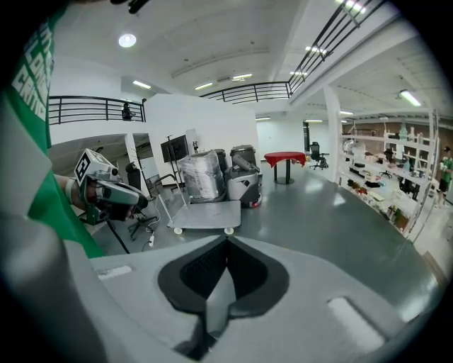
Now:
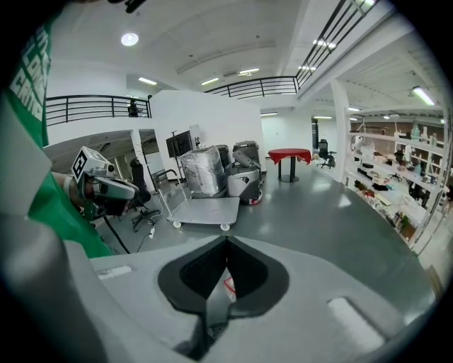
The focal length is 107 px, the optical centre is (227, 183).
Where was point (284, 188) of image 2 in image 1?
[281, 190]
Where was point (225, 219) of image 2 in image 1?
[228, 223]
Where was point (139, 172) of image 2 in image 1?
[134, 177]
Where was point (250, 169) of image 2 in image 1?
[250, 172]
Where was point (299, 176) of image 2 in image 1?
[294, 178]
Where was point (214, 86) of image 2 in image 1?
[208, 90]
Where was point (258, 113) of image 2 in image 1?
[253, 118]
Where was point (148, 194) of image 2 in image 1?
[146, 200]
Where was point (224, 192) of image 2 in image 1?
[223, 196]
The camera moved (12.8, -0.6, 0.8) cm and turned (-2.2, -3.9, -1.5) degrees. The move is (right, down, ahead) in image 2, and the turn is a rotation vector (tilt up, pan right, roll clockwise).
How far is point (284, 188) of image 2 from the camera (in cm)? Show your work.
In image 1: (281, 190)
Lens distortion: small
With the camera's turn undone = (281, 190) rotated by (2.2, 3.9, 1.5) degrees = (290, 188)
Shift in x = 290 - 284 = 6 px, too small to triangulate
Estimated depth: about 221.6 cm
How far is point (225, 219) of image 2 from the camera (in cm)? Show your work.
In image 1: (228, 223)
Lens distortion: small
With the camera's turn undone = (228, 223) rotated by (2.2, 3.9, 1.5) degrees = (234, 219)
Shift in x = 234 - 225 = 9 px, too small to triangulate
Estimated depth: about 133.9 cm
